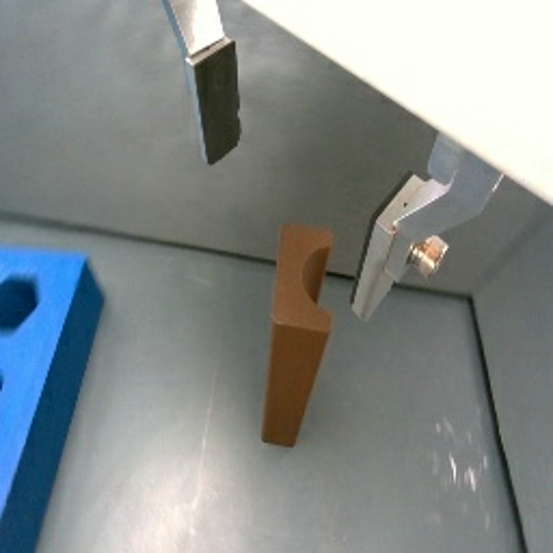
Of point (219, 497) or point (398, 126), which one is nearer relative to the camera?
point (219, 497)

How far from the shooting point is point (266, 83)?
32.3 cm

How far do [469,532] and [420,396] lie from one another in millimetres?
83

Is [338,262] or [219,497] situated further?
[338,262]

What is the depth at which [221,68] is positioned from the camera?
0.136 metres

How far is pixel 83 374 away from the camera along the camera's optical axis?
29.4cm

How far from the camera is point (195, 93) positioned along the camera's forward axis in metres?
0.136

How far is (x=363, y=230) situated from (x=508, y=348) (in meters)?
0.153

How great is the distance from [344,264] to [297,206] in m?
0.067

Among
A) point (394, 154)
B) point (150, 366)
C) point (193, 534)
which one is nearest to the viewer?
point (193, 534)

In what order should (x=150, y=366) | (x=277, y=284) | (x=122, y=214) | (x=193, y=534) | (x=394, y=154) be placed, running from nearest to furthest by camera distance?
(x=277, y=284) → (x=193, y=534) → (x=150, y=366) → (x=394, y=154) → (x=122, y=214)

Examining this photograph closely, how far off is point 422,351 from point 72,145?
0.385 metres

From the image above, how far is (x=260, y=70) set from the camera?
1.055 feet

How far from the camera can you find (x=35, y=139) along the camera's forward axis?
34.6 cm

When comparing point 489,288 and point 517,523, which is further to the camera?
point 489,288

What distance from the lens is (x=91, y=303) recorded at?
0.999 feet

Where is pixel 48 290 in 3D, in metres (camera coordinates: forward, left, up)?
(0.273, 0.181, -0.009)

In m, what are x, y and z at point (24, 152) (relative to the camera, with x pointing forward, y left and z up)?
(0.350, 0.257, 0.098)

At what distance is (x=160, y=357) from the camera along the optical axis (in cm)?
30.7

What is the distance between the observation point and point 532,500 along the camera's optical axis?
254mm

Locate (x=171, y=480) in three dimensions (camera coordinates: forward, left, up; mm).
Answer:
(263, 77, -120)

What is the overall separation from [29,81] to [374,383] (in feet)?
1.331

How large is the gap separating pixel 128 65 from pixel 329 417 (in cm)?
31.4
